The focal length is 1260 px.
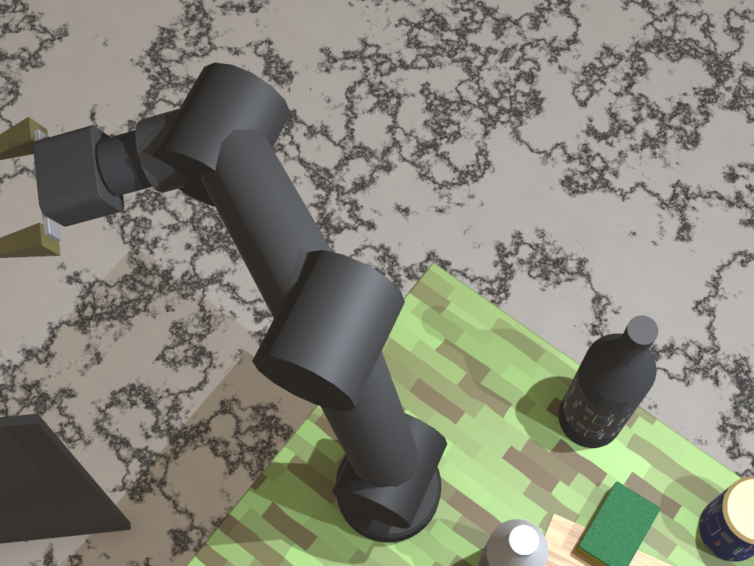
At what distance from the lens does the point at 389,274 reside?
257.4 centimetres

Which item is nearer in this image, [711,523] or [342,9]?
[711,523]

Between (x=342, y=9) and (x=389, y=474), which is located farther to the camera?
(x=342, y=9)

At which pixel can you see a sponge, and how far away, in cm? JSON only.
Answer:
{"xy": [618, 528], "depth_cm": 140.9}

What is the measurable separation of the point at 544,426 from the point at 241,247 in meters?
0.557

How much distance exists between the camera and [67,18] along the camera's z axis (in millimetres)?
2797

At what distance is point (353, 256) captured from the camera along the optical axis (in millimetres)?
2588

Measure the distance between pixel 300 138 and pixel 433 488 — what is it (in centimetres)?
139.6

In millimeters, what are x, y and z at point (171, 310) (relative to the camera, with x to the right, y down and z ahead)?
(-413, 56, 2540)

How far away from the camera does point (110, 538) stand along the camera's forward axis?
7.764 ft

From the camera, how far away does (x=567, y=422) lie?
1452 millimetres

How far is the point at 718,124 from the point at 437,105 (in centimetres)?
60.6

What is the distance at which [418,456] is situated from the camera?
4.321ft

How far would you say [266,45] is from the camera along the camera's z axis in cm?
277.7

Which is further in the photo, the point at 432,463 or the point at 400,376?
the point at 400,376

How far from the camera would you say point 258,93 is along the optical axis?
112.9 cm

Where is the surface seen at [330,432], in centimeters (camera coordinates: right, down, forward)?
(-5.4, 17.5, 148.1)

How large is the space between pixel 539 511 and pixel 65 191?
65.5 centimetres
